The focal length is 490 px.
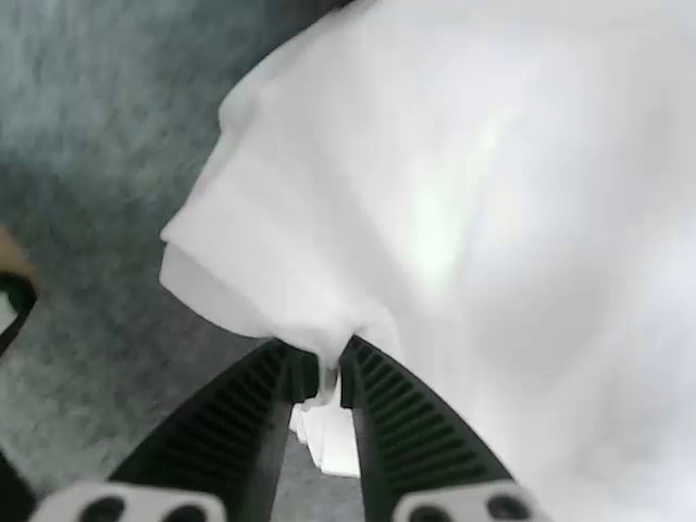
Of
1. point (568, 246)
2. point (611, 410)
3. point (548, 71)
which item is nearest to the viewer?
point (548, 71)

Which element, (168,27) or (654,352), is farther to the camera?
(654,352)

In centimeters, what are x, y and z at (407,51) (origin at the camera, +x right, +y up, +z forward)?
(1.2, 5.2, 12.3)

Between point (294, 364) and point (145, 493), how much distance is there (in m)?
0.049

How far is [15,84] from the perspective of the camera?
0.135 metres

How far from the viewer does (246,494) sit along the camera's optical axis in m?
0.080

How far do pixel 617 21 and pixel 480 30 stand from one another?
0.035m

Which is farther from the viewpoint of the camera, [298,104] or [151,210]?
[151,210]

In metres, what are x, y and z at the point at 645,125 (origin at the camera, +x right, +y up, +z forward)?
(0.077, 0.036, 0.132)

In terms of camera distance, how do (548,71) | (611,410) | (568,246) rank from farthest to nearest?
1. (611,410)
2. (568,246)
3. (548,71)

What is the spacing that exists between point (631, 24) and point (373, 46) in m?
0.066

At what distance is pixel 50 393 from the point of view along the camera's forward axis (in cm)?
19.1

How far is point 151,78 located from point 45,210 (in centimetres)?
5.7

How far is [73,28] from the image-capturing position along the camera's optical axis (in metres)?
0.129

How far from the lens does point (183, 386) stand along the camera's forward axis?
0.189 meters

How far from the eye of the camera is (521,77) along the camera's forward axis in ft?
0.415

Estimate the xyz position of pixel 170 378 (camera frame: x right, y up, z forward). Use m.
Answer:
(-0.072, -0.045, 0.187)

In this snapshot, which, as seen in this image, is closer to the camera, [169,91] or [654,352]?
[169,91]

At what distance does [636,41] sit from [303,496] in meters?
0.206

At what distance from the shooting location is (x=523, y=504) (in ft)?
0.239

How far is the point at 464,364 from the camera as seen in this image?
6.37 inches

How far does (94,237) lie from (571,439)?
0.178m

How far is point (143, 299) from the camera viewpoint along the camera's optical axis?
0.559 feet
